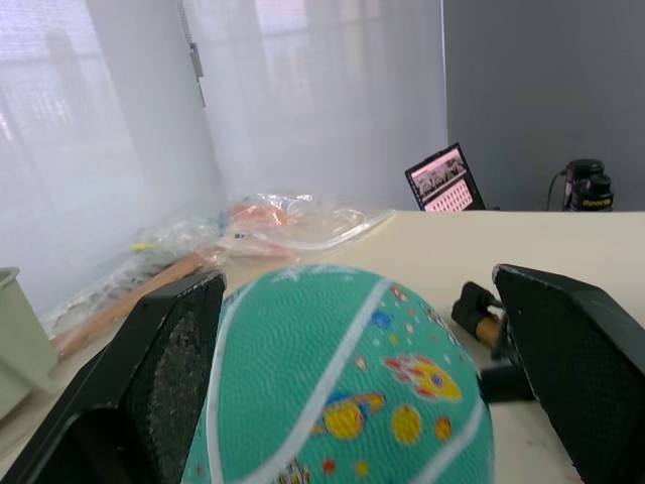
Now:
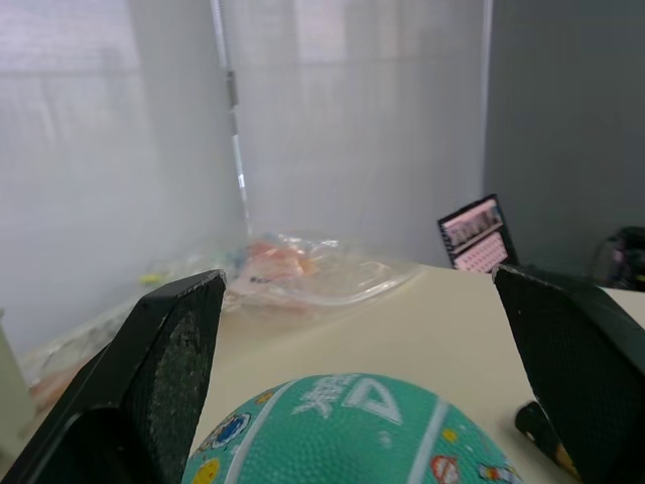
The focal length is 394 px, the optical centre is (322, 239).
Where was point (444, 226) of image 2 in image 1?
[412, 176]
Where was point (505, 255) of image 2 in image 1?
[470, 200]
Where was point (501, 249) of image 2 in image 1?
[466, 195]
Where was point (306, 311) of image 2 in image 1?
[289, 256]
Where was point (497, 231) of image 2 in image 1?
[462, 178]
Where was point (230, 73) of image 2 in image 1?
[192, 45]
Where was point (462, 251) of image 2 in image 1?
[430, 198]
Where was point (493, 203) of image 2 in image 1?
[456, 152]
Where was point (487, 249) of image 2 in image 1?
[453, 195]
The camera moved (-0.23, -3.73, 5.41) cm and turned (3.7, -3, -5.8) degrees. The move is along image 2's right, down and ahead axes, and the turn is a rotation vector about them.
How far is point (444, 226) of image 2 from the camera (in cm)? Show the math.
Match in image 1: (412, 176)
Lens distortion: small
With the camera's turn undone = (412, 176) rotated by (-3.7, 3, 5.8) degrees = (438, 212)
Shift in y = 212 - 226 = -14 px
Pixels from centre = 212 - 239 = -27 px
Depth = (focal length * move down - pixels from centre * move ahead) / shift = (394 * (-3.73) - (-27) * 5.41) / (-14) = (-1469.62 - (-146.07)) / (-14) = -1323.55 / (-14) = 94.5 cm
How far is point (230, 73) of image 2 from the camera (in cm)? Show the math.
Match in image 1: (192, 45)
Lens distortion: small
With the camera's turn undone = (192, 45) rotated by (-3.7, 3, 5.8) degrees = (236, 68)
Shift in x = 236 - 230 = 6 px, too small to triangulate
Depth by eye ≈ 83.2 cm
